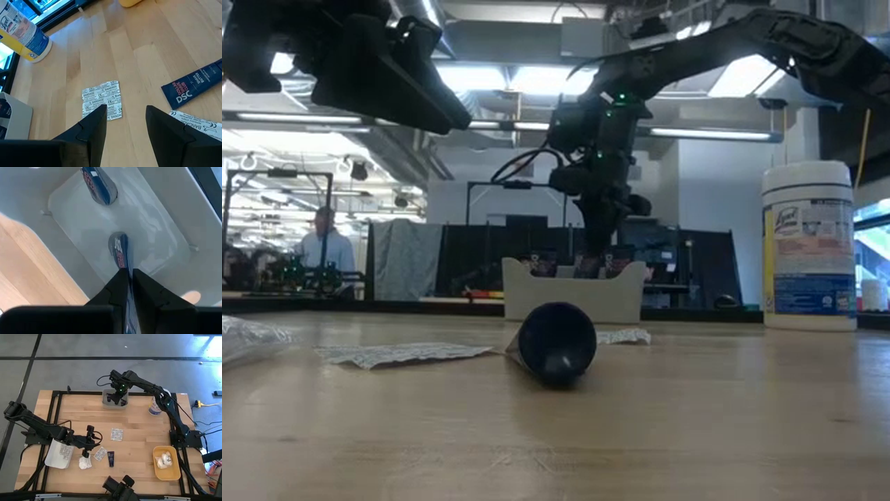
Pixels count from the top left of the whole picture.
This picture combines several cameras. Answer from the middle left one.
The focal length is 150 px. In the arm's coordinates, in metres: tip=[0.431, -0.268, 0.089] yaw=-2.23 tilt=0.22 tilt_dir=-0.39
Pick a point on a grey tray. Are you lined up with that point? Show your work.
Grey tray: at (209, 227)
Where the gripper would land: (128, 253)
Gap right in the image: about 0.067 m
Gap up in the image: about 0.034 m
Image right, in the arm's axes = (cos(yaw), sin(yaw)) = (cos(-2.23), sin(-2.23)) = (-0.612, -0.790)
Image up, in the arm's axes = (-sin(yaw), cos(yaw)) = (0.790, -0.612)
Move = gap right * image right + gap up * image up = 0.067 * (-0.612, -0.790) + 0.034 * (0.790, -0.612) = (-0.014, -0.074) m
Target = tip + move = (0.431, -0.268) + (-0.014, -0.074) = (0.417, -0.342) m
Length of the move = sqrt((-0.014)^2 + (-0.074)^2) = 0.075 m
Lined up (within 0.02 m)? 0.075 >= 0.02, so no
